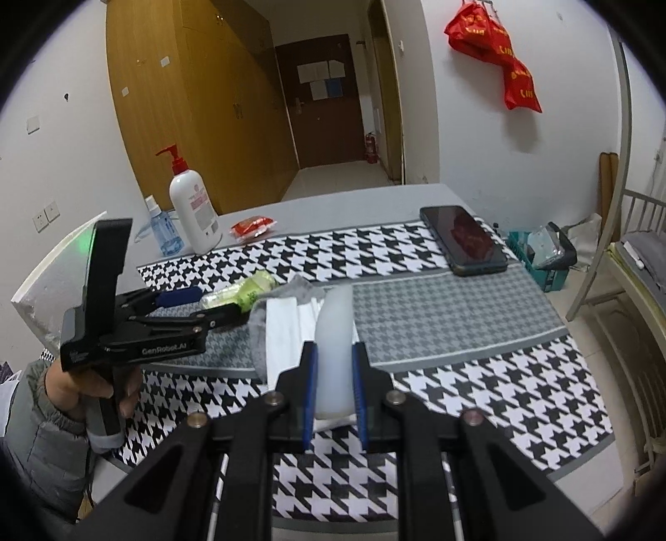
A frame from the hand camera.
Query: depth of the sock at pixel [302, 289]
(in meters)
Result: 0.259 m
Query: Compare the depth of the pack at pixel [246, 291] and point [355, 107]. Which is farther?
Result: Point [355, 107]
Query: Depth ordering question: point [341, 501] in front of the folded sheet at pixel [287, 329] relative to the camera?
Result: Yes
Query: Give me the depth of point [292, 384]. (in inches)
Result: 3.4 in
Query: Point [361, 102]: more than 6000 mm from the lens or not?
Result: No
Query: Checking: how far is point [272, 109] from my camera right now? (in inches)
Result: 96.0 in
